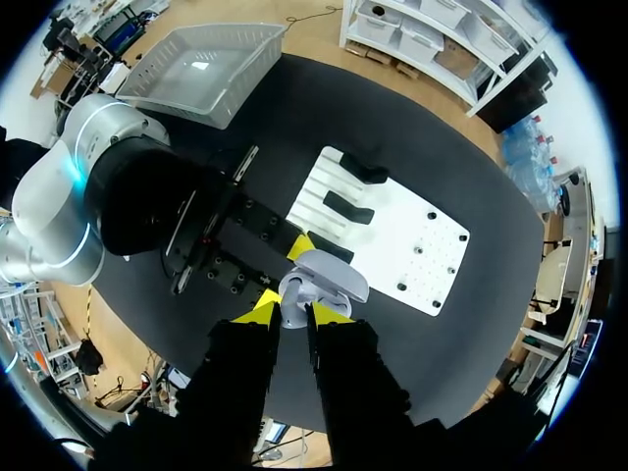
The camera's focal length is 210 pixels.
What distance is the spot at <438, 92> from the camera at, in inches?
Close to 42.2 inches.
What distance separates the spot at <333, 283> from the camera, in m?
The spot at <333, 283> sits about 0.112 metres away.
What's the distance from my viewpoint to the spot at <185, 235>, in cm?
Around 12.7 centimetres.
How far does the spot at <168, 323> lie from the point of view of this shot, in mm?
Approximately 290 millimetres.
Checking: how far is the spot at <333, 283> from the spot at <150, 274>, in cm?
Just about 34.5 centimetres.
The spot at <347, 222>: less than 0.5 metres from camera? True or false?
True.
